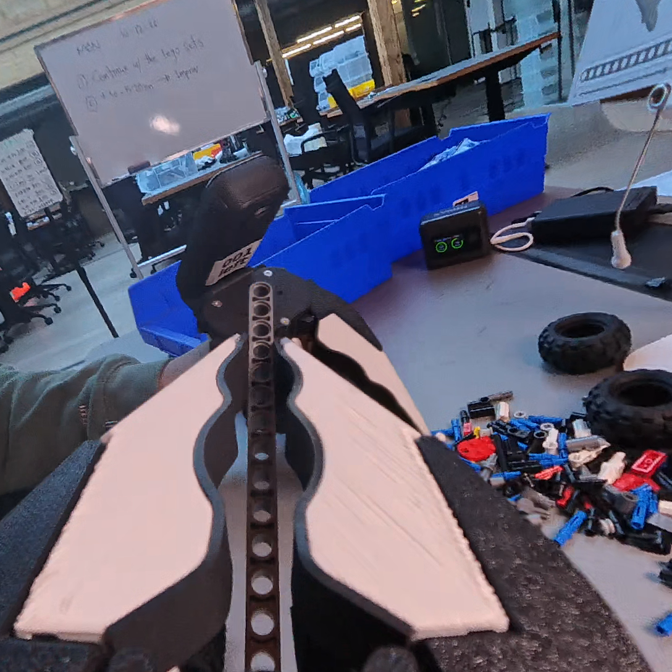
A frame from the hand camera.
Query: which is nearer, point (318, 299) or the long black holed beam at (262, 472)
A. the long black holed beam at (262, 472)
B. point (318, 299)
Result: A
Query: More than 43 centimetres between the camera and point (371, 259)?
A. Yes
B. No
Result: A
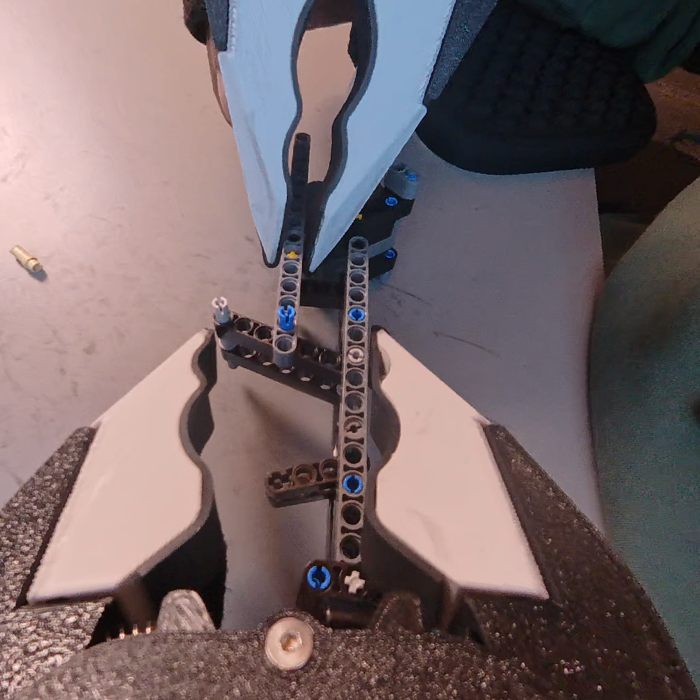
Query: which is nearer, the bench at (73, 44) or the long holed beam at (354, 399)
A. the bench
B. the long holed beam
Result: B
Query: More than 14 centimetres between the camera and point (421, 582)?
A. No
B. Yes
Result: A
